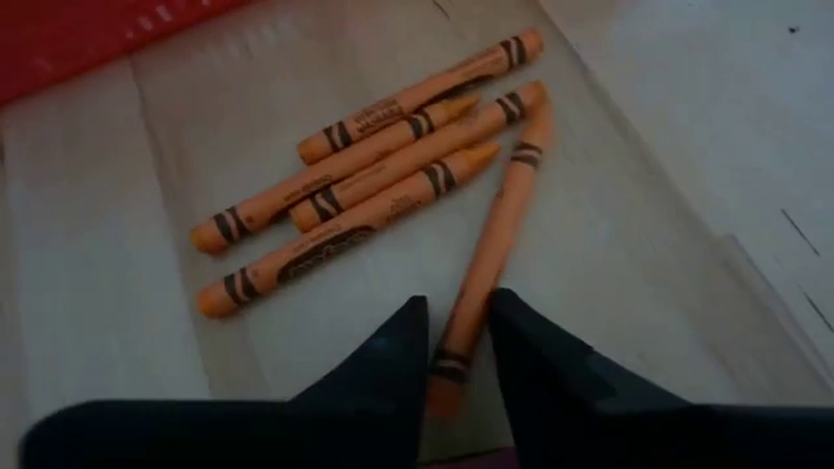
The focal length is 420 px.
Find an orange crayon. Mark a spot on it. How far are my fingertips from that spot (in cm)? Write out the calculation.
Where the fingertips would meet: pixel (462, 307), depth ≈ 10.9 cm
Orange crayon: pixel (516, 50), depth ≈ 13.0 cm
Ahead = object depth - fingertip depth = 13.0 - 10.9 = 2.1 cm
Right of the fingertips ≈ 1.9 cm
Down from the fingertips ≈ -7.6 cm
Straight-line distance = √(ahead² + right² + down²) = √(2.1² + 1.9² + (-7.6)²) = 8.1 cm
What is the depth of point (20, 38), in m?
0.124
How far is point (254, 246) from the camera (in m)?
0.119
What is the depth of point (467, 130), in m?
0.121
